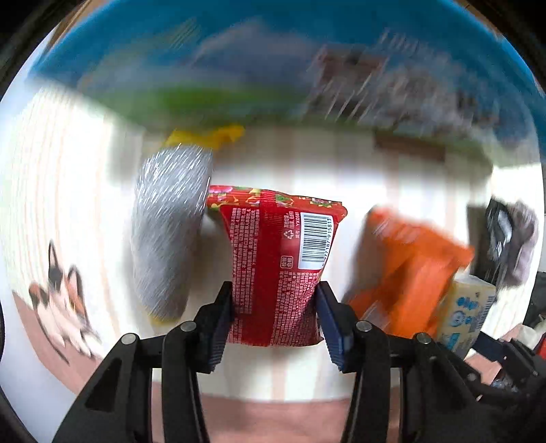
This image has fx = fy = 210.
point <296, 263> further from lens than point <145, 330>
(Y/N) N
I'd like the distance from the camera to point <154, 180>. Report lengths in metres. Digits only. 0.09
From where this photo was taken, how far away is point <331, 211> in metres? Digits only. 0.10
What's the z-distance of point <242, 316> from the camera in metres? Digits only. 0.09
